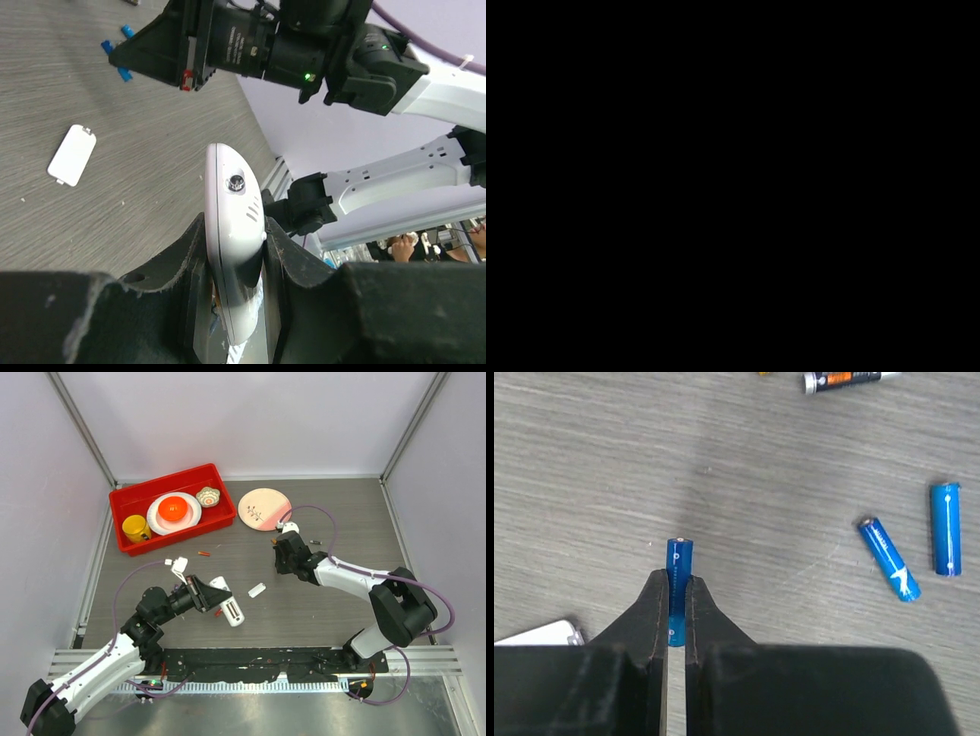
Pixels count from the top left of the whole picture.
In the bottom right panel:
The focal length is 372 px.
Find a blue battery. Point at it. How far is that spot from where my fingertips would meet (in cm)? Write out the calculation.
Where the fingertips would meet: at (678, 582), depth ≈ 14.9 cm
Blue battery: at (678, 565), depth ≈ 14.2 cm
Ahead = object depth - fingertip depth = 14.2 - 14.9 = -0.7 cm
Right of the fingertips ≈ 0.0 cm
Down from the fingertips ≈ -0.8 cm
Straight-line distance = √(ahead² + right² + down²) = √((-0.7)² + 0.0² + (-0.8)²) = 1.1 cm
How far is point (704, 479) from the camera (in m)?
0.18
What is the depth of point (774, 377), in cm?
17.5
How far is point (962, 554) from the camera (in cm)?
17.5
